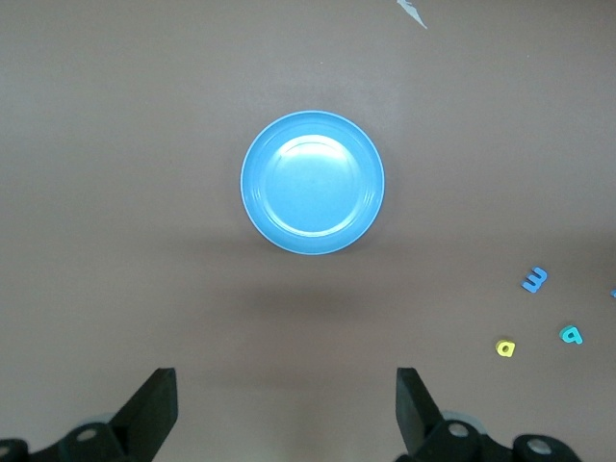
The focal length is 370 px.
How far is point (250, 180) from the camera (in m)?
0.520
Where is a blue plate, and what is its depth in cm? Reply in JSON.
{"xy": [312, 184], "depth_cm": 52.9}
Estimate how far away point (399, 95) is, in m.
0.513
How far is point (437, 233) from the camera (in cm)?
54.9
